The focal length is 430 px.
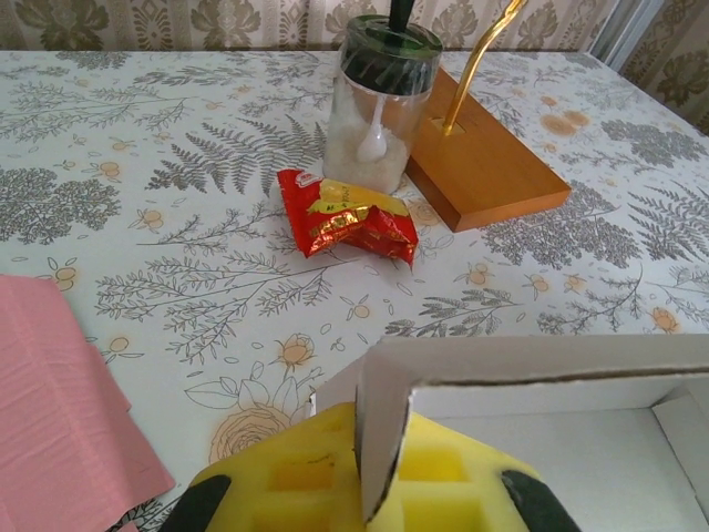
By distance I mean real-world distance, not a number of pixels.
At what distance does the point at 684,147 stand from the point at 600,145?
0.12 metres

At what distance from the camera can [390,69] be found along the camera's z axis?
25.3cm

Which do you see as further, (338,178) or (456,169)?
(456,169)

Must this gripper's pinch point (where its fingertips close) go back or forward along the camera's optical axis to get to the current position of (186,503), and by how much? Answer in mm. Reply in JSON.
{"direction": "back", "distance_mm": 37}

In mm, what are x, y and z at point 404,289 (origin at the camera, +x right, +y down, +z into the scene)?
(30, 15, 280)

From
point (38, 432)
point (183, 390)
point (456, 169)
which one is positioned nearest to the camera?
point (38, 432)

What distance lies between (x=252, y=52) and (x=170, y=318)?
1.083 feet

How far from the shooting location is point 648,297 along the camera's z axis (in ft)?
1.04

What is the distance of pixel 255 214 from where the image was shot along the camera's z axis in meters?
0.30

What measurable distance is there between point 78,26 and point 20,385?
1.187 ft

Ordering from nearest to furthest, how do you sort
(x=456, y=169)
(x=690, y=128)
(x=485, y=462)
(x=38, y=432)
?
1. (x=485, y=462)
2. (x=38, y=432)
3. (x=456, y=169)
4. (x=690, y=128)

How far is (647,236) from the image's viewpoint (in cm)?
36.7

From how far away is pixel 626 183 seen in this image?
418 millimetres

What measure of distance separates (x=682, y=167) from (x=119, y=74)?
57.1 cm

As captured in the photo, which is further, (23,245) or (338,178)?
(338,178)

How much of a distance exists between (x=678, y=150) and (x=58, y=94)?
0.62 m

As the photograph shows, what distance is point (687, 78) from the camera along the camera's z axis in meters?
0.59

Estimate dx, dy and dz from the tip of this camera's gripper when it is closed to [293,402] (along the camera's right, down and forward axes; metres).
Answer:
(-0.035, 0.035, 0.124)

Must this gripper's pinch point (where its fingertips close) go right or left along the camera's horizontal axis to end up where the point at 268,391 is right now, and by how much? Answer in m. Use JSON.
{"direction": "left", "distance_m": 0.048}

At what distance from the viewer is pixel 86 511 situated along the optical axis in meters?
0.16

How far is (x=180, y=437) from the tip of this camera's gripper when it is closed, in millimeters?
141

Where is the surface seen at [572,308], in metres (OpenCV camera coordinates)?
(0.147, 0.029, 0.296)

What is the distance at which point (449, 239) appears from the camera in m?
0.32

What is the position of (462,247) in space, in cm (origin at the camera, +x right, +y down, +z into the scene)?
(7.6, -1.4, 31.5)

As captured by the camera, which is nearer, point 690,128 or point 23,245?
point 23,245

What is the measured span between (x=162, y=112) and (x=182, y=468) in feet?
0.94

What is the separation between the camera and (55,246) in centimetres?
25.1
